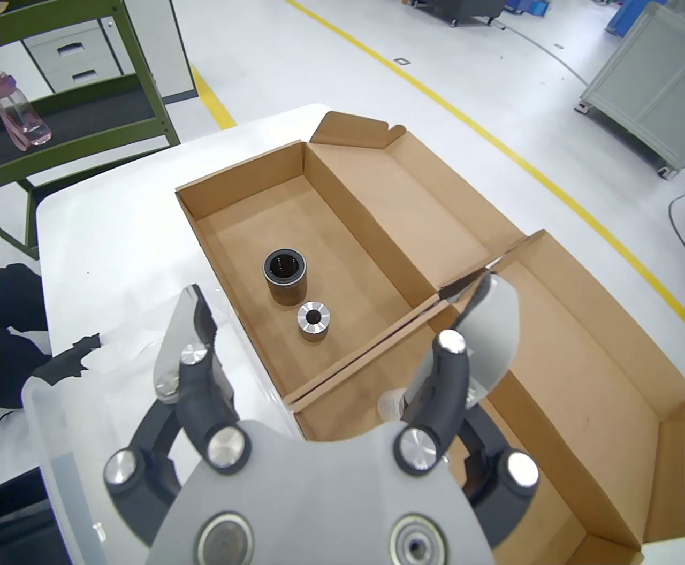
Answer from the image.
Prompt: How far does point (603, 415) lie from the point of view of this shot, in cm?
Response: I'd say 26.7 cm.

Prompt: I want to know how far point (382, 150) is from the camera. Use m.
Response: About 0.512 m from the camera.

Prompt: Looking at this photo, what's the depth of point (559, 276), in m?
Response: Depth: 0.370 m.

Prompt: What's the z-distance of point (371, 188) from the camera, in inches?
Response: I'd say 15.3 in.

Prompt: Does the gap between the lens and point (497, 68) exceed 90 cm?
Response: Yep

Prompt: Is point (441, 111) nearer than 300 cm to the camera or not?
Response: Yep

